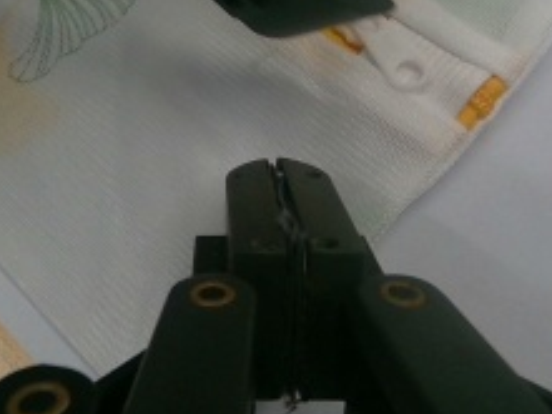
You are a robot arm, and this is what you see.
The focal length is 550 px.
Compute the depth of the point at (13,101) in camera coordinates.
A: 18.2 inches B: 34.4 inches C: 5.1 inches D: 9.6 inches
C
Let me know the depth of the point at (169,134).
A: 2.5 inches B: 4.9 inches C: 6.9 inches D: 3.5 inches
B
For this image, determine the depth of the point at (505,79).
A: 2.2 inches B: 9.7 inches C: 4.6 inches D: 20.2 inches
C
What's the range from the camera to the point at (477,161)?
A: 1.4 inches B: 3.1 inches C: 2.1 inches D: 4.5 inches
D
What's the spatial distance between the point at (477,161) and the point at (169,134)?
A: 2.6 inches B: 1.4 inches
A
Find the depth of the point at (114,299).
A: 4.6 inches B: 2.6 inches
A
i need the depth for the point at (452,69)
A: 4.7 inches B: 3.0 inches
A
